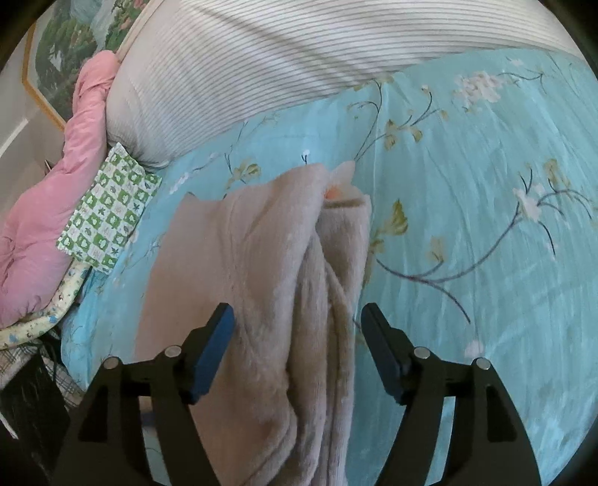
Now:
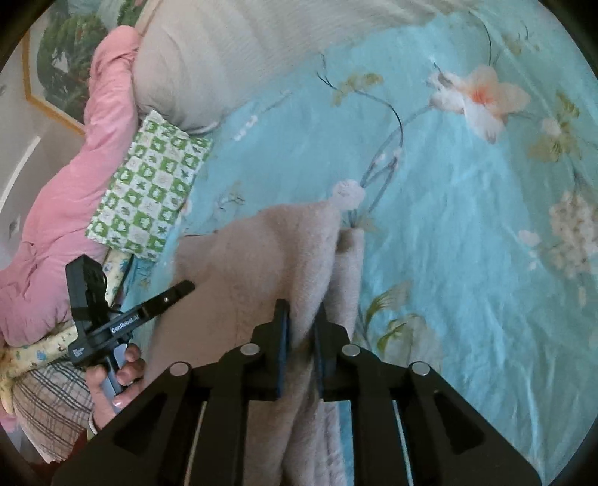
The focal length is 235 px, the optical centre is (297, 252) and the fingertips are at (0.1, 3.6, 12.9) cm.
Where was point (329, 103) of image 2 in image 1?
[224, 185]
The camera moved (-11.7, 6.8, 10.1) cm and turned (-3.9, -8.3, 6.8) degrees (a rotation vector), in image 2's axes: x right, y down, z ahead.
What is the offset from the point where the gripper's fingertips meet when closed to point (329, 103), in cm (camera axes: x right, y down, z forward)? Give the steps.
Match in image 1: (224, 185)
Lens distortion: too large to triangulate
Estimated depth ≈ 25.0 cm
Right of the camera ≈ 4.0 cm
Down from the camera ≈ -18.7 cm
From the fingertips = (right, down, depth) - fingertips = (4.0, -18.7, 25.0) - (0.1, 3.6, 12.9) = (3.9, -22.3, 12.1) cm
If I closed now, would that point be between the fingertips? no
